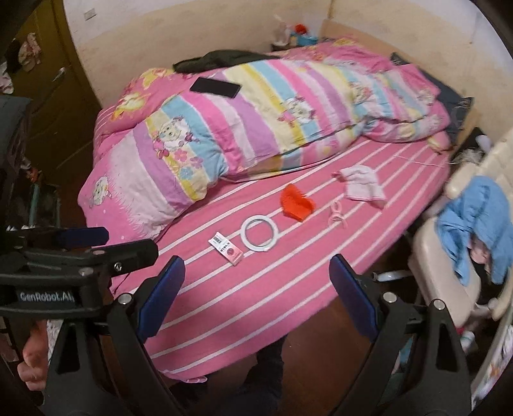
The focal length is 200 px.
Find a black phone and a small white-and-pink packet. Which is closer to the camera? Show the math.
Black phone: at (215, 87), depth ~ 55.0 cm
Small white-and-pink packet: at (225, 249), depth ~ 48.3 cm
Comparison: 48.3 < 55.0
Closer to the camera: small white-and-pink packet
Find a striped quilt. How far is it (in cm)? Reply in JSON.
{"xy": [256, 128], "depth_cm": 52.9}
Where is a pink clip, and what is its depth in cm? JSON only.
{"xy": [337, 216], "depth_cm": 55.4}
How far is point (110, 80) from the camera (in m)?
0.961
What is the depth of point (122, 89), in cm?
109.7
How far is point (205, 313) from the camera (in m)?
0.432
